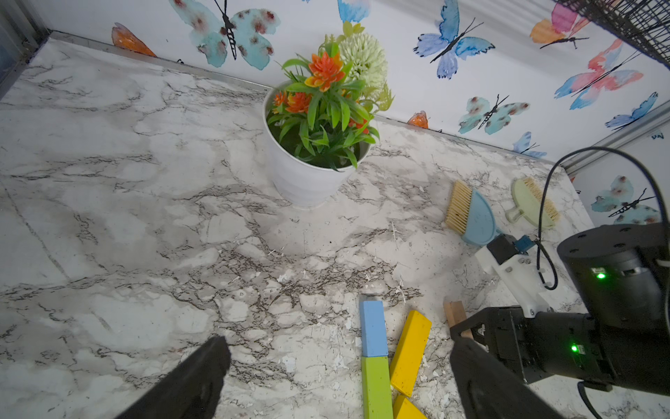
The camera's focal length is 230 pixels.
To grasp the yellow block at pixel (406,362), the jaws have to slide right.
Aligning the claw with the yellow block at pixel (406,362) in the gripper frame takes 8.4 centimeters to the right and 19.7 centimeters down.
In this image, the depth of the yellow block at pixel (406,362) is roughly 29.0 centimeters.
